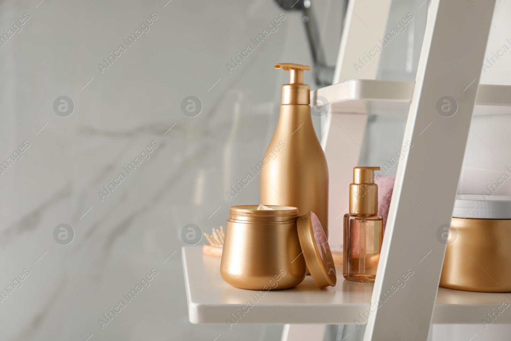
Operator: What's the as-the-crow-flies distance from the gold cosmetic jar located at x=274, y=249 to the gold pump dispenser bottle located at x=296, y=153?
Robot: My estimate is 4.9in.
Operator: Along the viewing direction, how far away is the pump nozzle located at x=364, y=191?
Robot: I'd say 27.2in.
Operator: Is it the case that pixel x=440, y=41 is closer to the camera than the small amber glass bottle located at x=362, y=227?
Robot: Yes
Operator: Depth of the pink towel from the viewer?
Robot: Roughly 30.0in.
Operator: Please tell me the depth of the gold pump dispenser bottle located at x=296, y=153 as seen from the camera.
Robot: It's about 28.1in away.
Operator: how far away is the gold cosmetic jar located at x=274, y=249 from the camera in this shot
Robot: Roughly 24.9in.
